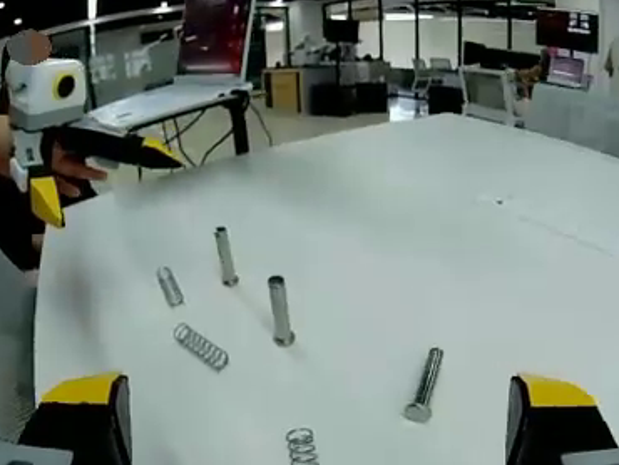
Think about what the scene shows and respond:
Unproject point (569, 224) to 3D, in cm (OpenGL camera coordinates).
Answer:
(35.8, 0.9, -39.4)

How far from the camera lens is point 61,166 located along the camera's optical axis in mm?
291

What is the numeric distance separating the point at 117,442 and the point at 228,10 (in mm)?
698

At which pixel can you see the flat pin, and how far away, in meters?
(422,387), 0.211 meters

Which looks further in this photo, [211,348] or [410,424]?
[211,348]

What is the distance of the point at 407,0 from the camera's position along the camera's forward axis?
486.3cm

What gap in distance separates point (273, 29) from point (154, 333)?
5.979 m

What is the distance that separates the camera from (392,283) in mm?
323

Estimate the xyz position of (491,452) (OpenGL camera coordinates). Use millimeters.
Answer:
(109, -133, -163)

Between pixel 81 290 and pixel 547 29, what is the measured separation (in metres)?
3.661

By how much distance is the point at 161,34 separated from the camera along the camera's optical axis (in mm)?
4672

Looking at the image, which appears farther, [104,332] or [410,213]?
[410,213]

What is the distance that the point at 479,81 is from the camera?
2.176m

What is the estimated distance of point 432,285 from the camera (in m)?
0.316

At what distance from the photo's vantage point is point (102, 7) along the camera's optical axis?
4068 millimetres

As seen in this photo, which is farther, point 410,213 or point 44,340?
point 410,213

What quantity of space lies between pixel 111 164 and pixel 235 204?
20.9 cm

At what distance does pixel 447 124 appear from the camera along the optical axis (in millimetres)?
949
